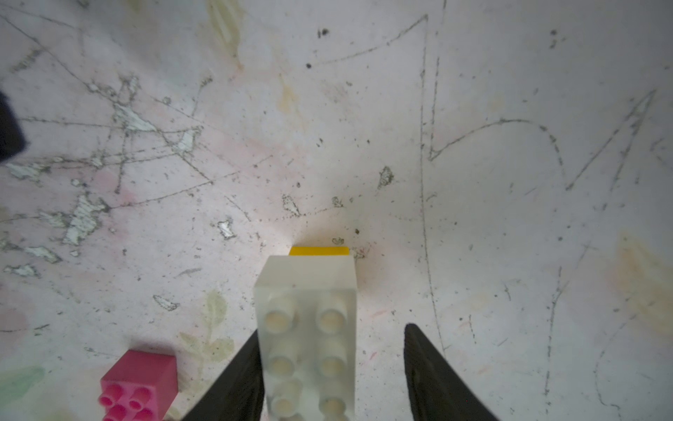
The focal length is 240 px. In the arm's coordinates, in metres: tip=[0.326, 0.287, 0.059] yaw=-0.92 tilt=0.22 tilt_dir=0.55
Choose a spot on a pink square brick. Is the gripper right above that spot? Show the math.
Pink square brick: pixel (138, 385)
Where the gripper would land: (334, 340)
Gap right in the picture ≈ -0.113 m
Gap up in the picture ≈ -0.055 m
Picture right, in the arm's axes = (cos(yaw), sin(yaw)) = (cos(-0.92), sin(-0.92)) = (0.606, -0.796)
Picture up, in the arm's axes = (-sin(yaw), cos(yaw)) = (0.796, 0.606)
Move = gap right × picture right + gap up × picture up = -0.113 × (0.606, -0.796) + (-0.055) × (0.796, 0.606) = (-0.112, 0.057) m
New position = tip + move = (0.326, 0.287) + (-0.112, 0.057) = (0.214, 0.344) m
Length of the move = √((-0.112)² + 0.057²) = 0.126 m
Lined up (within 0.02 m)? 0.126 ≥ 0.02, so no
